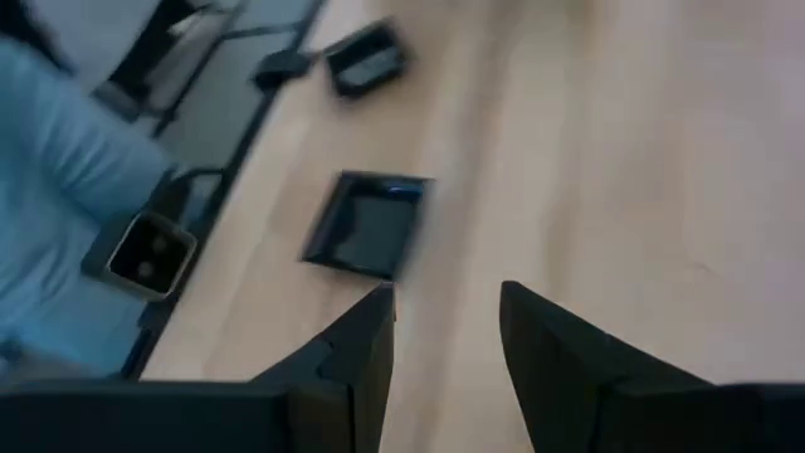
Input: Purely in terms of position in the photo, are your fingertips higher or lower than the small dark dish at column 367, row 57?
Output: Lower.
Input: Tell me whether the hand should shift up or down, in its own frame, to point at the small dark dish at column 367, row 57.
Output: Up.
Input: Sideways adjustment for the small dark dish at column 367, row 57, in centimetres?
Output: 3.9 cm to the left.
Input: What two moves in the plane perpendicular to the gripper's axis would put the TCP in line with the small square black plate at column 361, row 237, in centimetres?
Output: 3.5 cm to the left / 3.2 cm down.
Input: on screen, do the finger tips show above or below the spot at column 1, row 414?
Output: Above.
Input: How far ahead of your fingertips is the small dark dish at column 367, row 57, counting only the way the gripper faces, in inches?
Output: Roughly 9.4 in.
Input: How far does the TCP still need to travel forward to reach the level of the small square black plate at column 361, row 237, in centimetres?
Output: Roughly 12.3 cm.
